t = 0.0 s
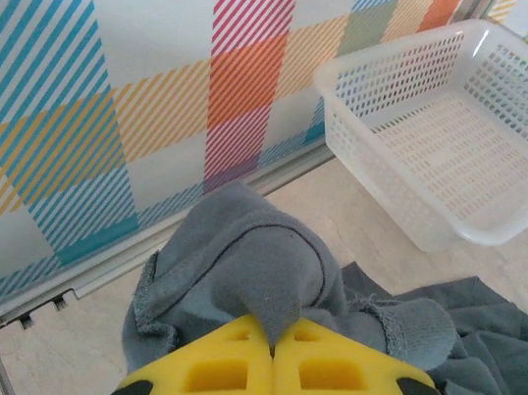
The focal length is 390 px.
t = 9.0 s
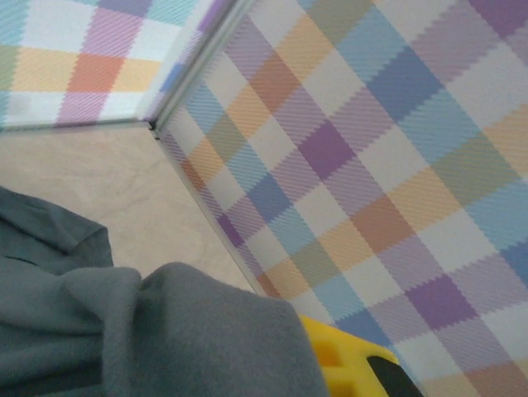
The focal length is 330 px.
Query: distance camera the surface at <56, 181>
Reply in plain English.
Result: The surface at <56, 181> lies at roughly 56.1 centimeters from the camera.
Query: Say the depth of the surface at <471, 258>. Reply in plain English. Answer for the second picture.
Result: Looking through the camera, the surface at <471, 258> is about 53.4 centimeters away.
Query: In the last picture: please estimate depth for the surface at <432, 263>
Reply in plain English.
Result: Looking through the camera, the surface at <432, 263> is about 57.0 centimeters away.
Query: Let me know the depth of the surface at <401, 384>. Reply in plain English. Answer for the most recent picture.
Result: The surface at <401, 384> appears at a camera distance of 5.6 centimeters.
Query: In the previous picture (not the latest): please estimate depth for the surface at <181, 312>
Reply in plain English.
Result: The picture puts the surface at <181, 312> at a depth of 10.4 centimeters.
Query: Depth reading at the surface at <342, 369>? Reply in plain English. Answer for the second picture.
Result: From where the picture was taken, the surface at <342, 369> is about 6.0 centimeters away.
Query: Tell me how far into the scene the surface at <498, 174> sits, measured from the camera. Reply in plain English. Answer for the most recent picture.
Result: The surface at <498, 174> sits 48.6 centimeters from the camera.
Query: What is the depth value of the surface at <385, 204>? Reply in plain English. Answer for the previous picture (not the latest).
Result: From the lens, the surface at <385, 204> is about 43.4 centimeters away.
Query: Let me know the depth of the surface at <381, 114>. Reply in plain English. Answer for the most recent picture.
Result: Seen from the camera, the surface at <381, 114> lies at a depth of 55.7 centimeters.
